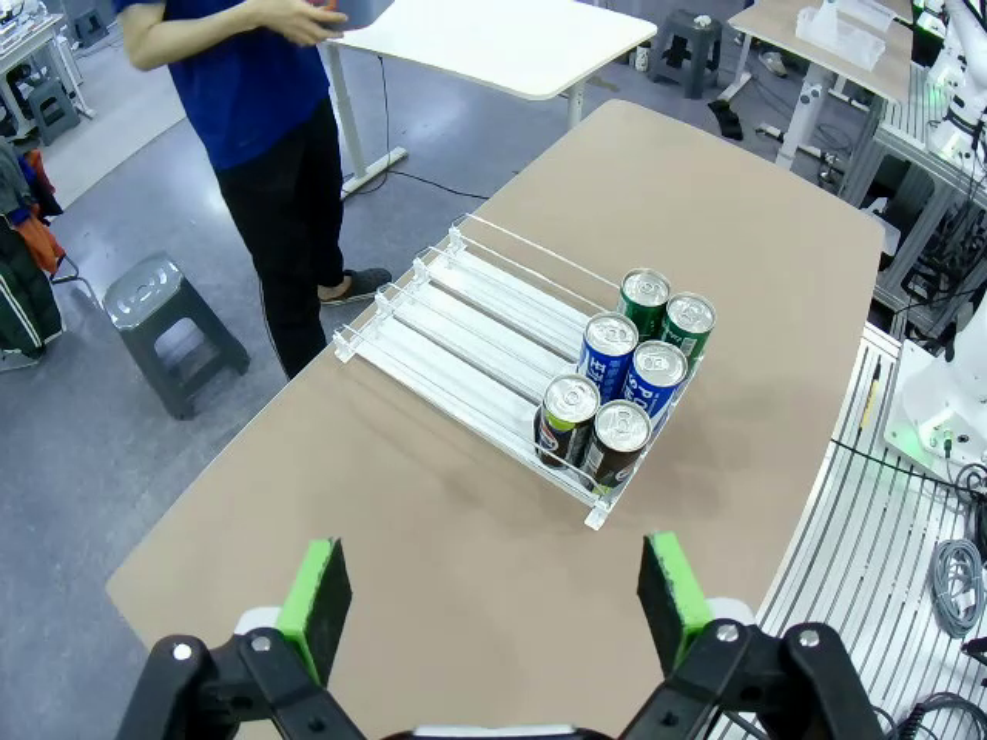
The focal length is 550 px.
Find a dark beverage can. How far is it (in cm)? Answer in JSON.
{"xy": [571, 404], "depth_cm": 49.4}
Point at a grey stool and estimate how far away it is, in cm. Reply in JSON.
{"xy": [151, 296], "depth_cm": 136.4}
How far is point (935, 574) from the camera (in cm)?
60.1
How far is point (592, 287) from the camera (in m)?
0.73
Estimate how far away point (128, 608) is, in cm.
49.8
